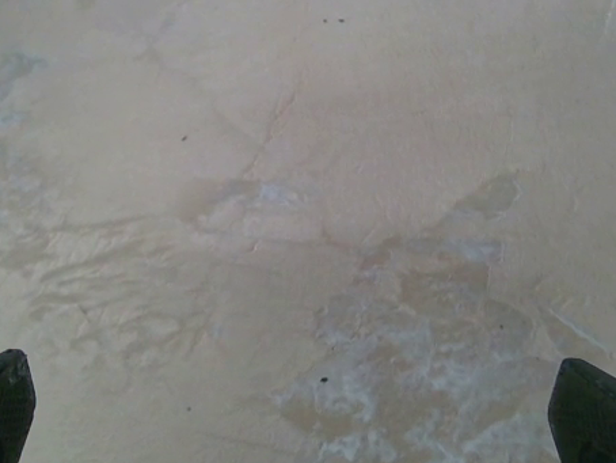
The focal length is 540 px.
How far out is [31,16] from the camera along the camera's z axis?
29.7 cm

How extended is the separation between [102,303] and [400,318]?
0.11 meters

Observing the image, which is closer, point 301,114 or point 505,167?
point 505,167

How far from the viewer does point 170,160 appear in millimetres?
224

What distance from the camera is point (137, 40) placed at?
271 millimetres

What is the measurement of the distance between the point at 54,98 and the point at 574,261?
0.24 m

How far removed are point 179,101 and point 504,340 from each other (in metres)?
0.17

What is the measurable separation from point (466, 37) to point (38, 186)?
0.20 metres

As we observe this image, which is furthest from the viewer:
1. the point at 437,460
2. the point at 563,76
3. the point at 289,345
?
the point at 563,76

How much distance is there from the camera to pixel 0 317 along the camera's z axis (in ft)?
0.64

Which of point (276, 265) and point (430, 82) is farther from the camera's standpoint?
point (430, 82)

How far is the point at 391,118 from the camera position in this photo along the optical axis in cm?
22.1

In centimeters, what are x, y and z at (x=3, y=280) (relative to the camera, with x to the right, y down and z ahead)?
(-11.8, 1.9, 20.3)

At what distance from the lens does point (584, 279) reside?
17.6 cm

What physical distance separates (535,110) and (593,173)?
3.5 cm

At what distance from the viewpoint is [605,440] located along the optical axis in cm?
8.1

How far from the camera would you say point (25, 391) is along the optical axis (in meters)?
0.09

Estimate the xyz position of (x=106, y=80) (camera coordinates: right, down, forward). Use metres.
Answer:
(-0.100, -0.075, 0.257)

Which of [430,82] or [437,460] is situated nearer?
[437,460]

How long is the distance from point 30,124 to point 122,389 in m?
0.14

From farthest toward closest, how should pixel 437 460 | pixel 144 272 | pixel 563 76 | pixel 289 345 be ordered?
pixel 563 76, pixel 144 272, pixel 289 345, pixel 437 460

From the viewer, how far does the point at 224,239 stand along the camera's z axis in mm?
200

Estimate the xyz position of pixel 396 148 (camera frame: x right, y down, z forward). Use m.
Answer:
(0.035, -0.033, 0.213)
